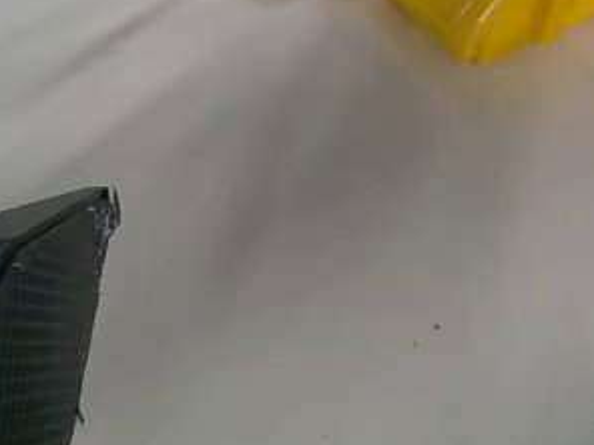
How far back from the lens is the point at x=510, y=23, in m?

0.340 metres from the camera.

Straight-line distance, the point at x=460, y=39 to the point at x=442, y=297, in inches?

roughly 4.5 inches

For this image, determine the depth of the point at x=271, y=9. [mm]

It's about 406 millimetres away.

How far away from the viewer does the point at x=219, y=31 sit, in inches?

Somewhere near 15.6 inches.

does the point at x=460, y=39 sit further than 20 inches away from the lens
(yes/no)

no

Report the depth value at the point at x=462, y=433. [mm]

274 millimetres or so.

